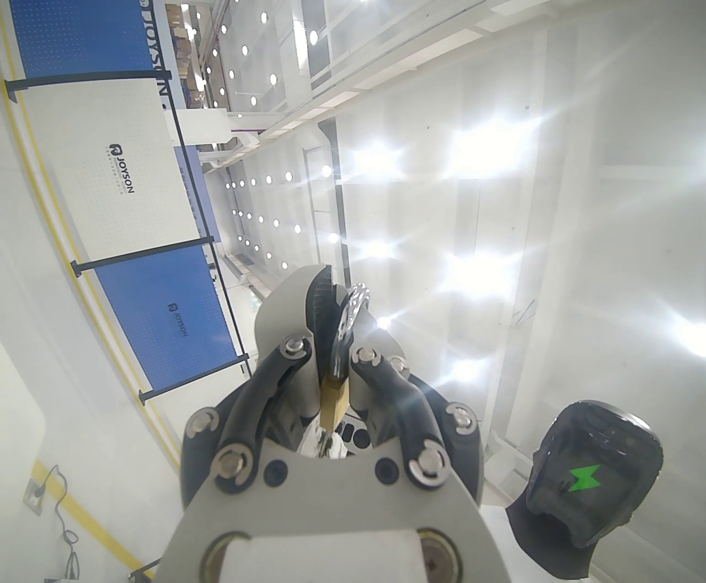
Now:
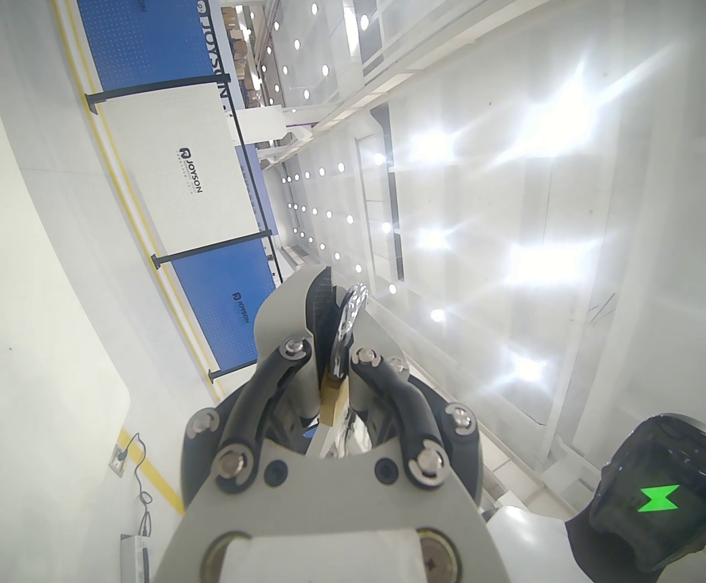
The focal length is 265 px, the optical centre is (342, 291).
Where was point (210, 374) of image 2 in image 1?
[141, 395]
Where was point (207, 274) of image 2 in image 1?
[138, 283]
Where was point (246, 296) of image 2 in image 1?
[184, 307]
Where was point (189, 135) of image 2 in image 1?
[122, 131]
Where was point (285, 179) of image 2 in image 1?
[230, 184]
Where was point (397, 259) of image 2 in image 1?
[345, 268]
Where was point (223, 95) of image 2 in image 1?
[162, 92]
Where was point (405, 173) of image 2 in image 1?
[351, 186]
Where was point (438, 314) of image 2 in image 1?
[383, 321]
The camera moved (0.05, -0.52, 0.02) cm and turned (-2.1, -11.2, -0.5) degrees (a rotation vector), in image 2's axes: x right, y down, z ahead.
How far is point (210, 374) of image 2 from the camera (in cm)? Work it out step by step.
Match in image 1: (141, 395)
Lens distortion: too large to triangulate
Depth: about 319.7 cm
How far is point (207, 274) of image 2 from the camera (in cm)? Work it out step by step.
Match in image 1: (138, 283)
Lens distortion: too large to triangulate
Depth: about 278.9 cm
